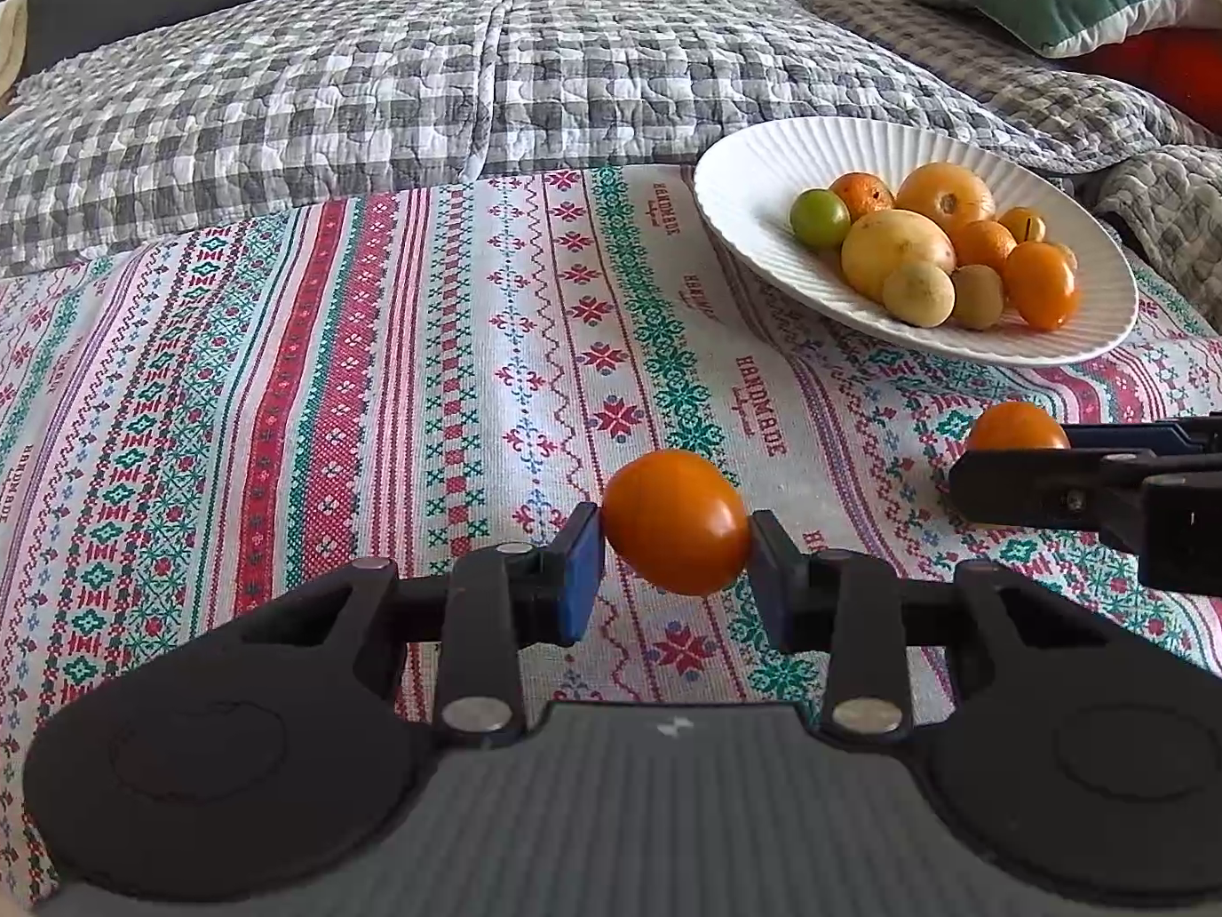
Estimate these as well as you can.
Do you know how wide the small round green tomato is? Reply in plain English.
Answer: I'd estimate 26 millimetres.
Along the viewing direction, how far away is the white ribbed plate? Reply in plain English.
Answer: The white ribbed plate sits about 308 millimetres away.
Report the point-to-point distance between the patterned cloth seen at 217,413 and the white ribbed plate seen at 749,177. Reply in plain English.
Answer: Approximately 256 millimetres.
